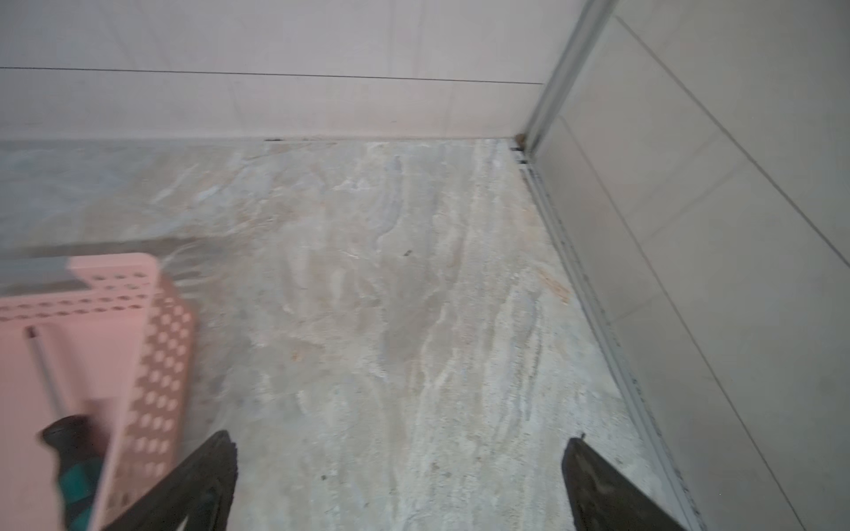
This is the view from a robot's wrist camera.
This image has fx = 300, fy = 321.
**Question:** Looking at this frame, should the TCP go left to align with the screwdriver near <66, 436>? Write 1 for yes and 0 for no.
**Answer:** 1

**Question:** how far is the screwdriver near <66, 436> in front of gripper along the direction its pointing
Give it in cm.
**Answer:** 10.2 cm or so.

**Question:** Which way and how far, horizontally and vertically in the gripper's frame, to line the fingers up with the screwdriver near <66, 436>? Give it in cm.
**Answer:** It's 28.1 cm to the left and 13.0 cm down in the gripper's frame.

